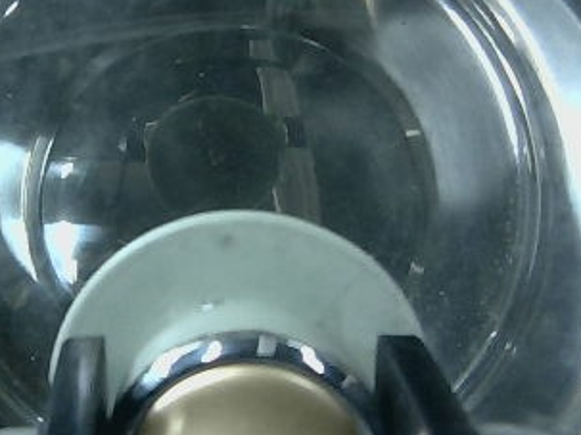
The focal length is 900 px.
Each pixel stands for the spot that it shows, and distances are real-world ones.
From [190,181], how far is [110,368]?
117 millimetres

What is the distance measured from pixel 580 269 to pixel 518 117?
42 millimetres

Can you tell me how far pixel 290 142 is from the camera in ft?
0.87

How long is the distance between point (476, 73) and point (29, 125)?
0.12m

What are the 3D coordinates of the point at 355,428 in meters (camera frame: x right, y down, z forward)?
(0.010, 0.033, 0.143)

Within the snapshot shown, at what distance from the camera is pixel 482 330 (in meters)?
0.26

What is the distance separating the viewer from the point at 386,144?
266mm

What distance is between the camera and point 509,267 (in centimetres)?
25.7

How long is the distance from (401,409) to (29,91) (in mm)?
150

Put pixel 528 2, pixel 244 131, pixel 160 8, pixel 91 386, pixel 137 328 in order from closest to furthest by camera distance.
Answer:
pixel 91 386 → pixel 137 328 → pixel 528 2 → pixel 160 8 → pixel 244 131

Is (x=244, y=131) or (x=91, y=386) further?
(x=244, y=131)

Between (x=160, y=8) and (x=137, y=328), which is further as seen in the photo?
(x=160, y=8)

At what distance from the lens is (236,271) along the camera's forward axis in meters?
0.16

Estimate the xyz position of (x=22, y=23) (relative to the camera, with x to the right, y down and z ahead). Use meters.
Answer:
(-0.072, -0.052, 0.232)

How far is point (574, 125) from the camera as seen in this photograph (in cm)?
23.5

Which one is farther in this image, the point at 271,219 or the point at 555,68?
the point at 555,68

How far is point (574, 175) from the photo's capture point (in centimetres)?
24.0

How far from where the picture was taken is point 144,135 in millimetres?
261

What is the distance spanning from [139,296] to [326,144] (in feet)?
0.39

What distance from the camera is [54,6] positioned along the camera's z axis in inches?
9.17

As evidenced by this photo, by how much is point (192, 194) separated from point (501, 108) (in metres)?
0.09

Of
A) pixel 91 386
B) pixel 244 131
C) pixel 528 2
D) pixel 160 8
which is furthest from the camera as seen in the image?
pixel 244 131

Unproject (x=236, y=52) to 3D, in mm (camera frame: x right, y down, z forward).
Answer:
(-15, -47, 256)
